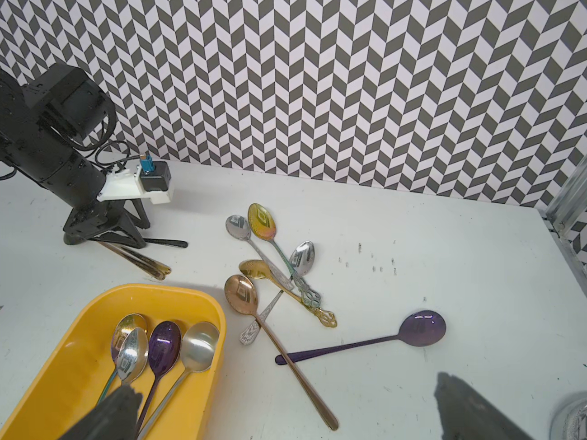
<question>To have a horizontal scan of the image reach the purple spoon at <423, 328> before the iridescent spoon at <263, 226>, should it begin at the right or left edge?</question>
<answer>Right</answer>
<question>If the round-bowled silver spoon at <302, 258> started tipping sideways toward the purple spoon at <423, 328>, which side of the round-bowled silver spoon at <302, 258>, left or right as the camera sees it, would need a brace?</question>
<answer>Right</answer>
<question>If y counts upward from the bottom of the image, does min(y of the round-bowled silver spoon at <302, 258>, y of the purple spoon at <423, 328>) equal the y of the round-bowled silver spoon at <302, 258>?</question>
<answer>No</answer>
